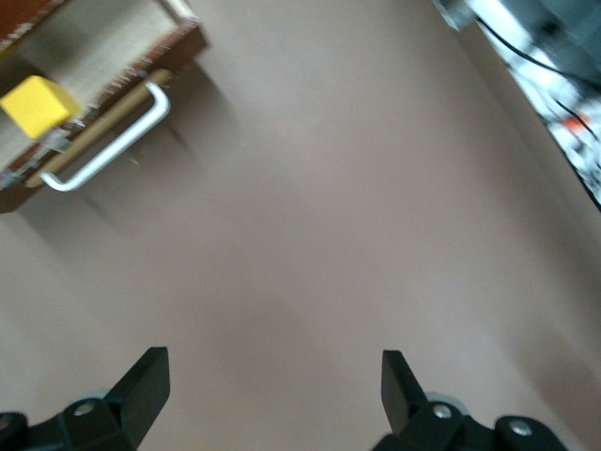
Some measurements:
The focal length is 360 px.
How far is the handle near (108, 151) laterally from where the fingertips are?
Left 211 mm.
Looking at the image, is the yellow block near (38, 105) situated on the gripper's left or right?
Left.
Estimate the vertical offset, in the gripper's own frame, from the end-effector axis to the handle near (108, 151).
Up 116 mm.
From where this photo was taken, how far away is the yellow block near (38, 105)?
382 mm.
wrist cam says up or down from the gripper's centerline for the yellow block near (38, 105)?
Up.
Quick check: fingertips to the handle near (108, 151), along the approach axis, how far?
271 mm.
